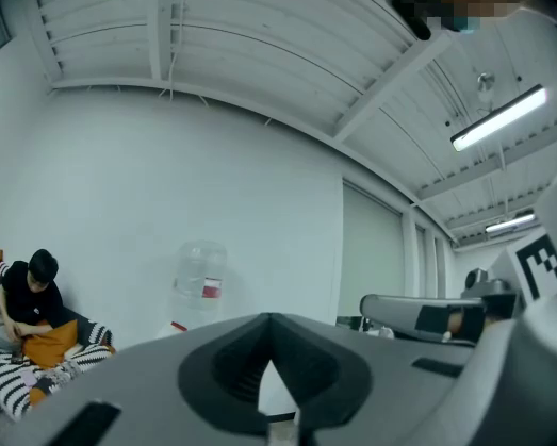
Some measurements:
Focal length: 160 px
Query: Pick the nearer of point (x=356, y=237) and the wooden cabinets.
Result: I can't spot any wooden cabinets.
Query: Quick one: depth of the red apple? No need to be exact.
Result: I don't see the red apple anywhere in the frame.
Query: Need depth of the bottle from the camera. No need to be exact.
Result: Maybe 0.7 meters.
